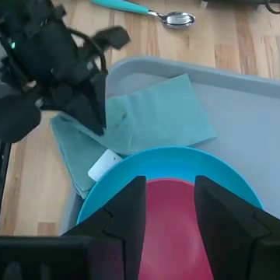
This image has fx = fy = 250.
Query: Is the tray near (270,148) further left than the gripper is?
Result: no
Query: For this frame, decide whether the end effector is aligned with the napkin near (153,115) to within 3 centimetres.
Result: no
Query: Along the approach direction, how far must the gripper still advance to reach the napkin near (153,115) in cm? Number only.
Result: 28.4
